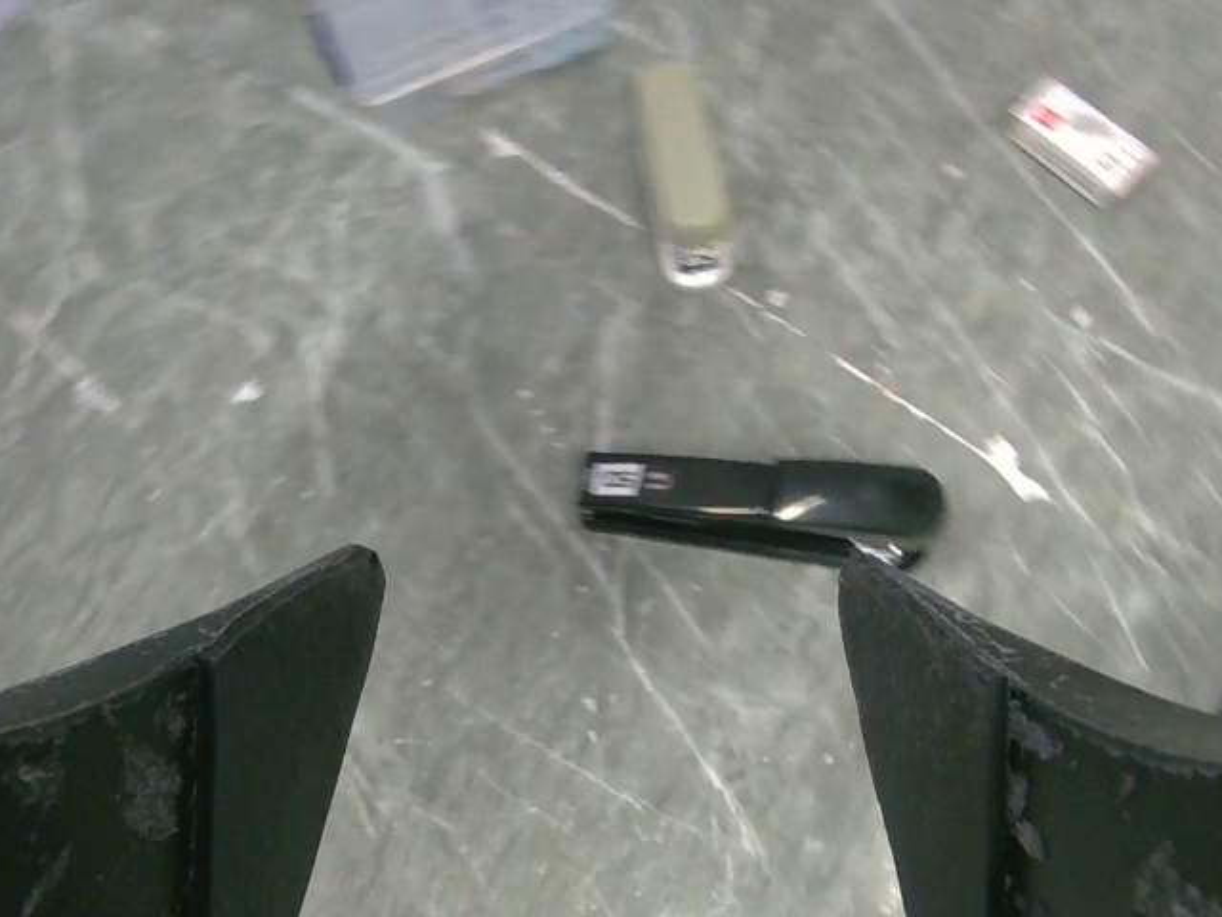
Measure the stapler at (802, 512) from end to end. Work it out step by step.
Physical size ≈ 14.2 cm
Edges: (579, 504), (941, 517)
Size in pixels = √((941 - 579)² + (517 - 504)²) = 362 px
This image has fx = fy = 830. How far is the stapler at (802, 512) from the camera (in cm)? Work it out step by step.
Distance from the camera = focal length · physical size / size in pixels = 830 · 14.2 / 362 = 32.6 cm
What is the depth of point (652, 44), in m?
0.436
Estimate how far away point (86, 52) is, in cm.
45.5
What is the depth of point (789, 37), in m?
0.432
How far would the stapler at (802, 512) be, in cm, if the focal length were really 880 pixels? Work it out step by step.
Distance from the camera = focal length · physical size / size in pixels = 880 · 14.2 / 362 = 34.5 cm
